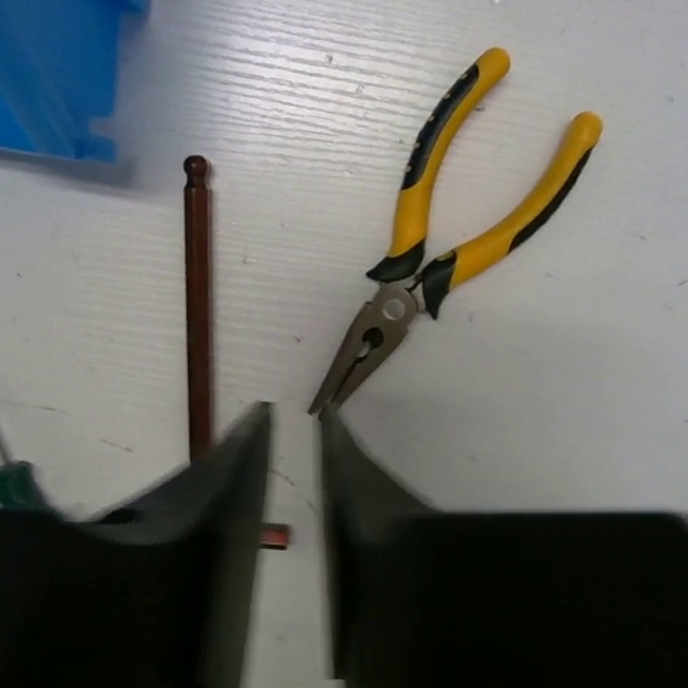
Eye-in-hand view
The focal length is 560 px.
Prompt: Ignoring left-right and up-down, how far ahead of the fingers along the tool axis is the yellow plier handle at (402, 261)? Answer in centimetres. Number only.
Response: 9.0

Prompt: Horizontal alignment with the yellow plier handle at (402, 261) requires moving which way, left or right?
Response: right

Prompt: gripper pushed 1.5cm where it points... still short of the green-handled screwdriver? (yes/no)
Response: Yes.

Prompt: right shift needed to reach the green-handled screwdriver? (yes/no)
Response: No.

